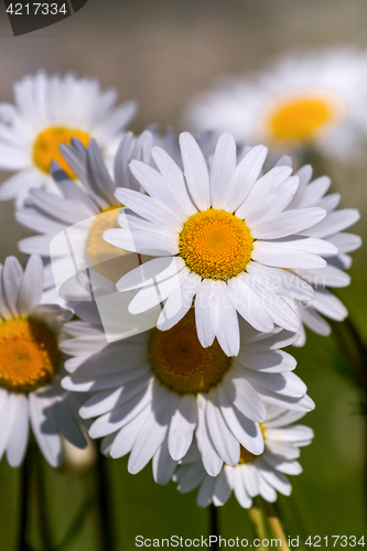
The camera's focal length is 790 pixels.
> The white petal at (195, 171) — depth? In centimetres, please.
14.4 centimeters
> Guess how far the spot at (187, 242) is from the lens. In centimetres, please.
14.2 centimeters
> The yellow pollen disc at (186, 358) and the white petal at (195, 171): distance? In centimetres, please.
3.6 centimeters
> For this image, determine the depth of the yellow pollen disc at (186, 358). In centimetres, please.
15.1 centimeters
> what is distance of the daisy flower at (179, 391) to the camera
In centimetres, please.
15.2 centimeters
> Please report the distance between the lens and the spot at (222, 155). In centimetres, please.
14.3 centimeters
